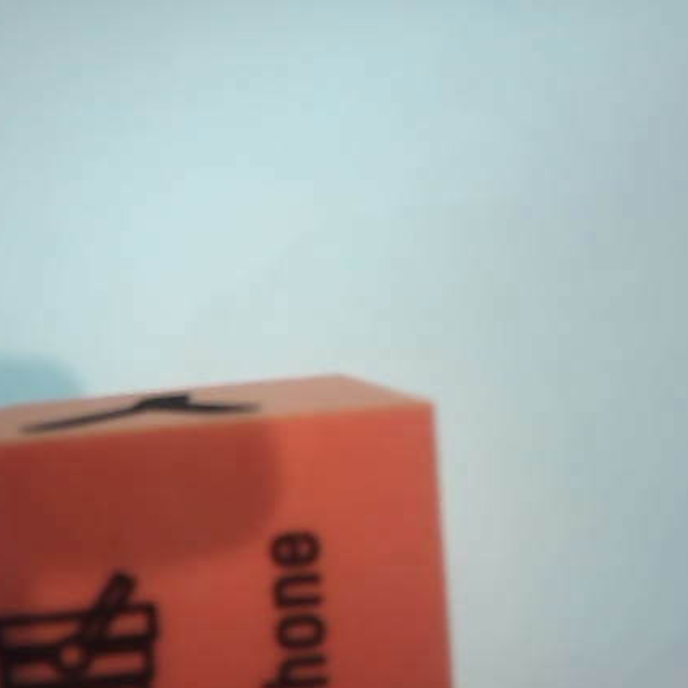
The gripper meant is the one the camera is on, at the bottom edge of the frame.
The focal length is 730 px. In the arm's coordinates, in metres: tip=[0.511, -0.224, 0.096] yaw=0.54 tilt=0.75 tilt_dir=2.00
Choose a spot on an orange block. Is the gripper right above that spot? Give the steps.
Orange block: at (188, 579)
Spot straight below the gripper: (204, 679)
Error right in the image: about -0.003 m
Error up in the image: about 0.013 m
Image right, in the arm's axes = (cos(yaw), sin(yaw)) = (cos(0.54), sin(0.54)) = (0.858, 0.514)
Image up, in the arm's axes = (-sin(yaw), cos(yaw)) = (-0.514, 0.858)
Move = error right * image right + error up * image up = -0.003 * (0.858, 0.514) + 0.013 * (-0.514, 0.858) = (-0.009, 0.010) m
Goal = tip + move = (0.511, -0.224) + (-0.009, 0.010) = (0.502, -0.214) m
Length of the move = sqrt((-0.009)^2 + 0.010^2) = 0.013 m
Lined up (within 0.02 m)? 0.013 < 0.02, so yes
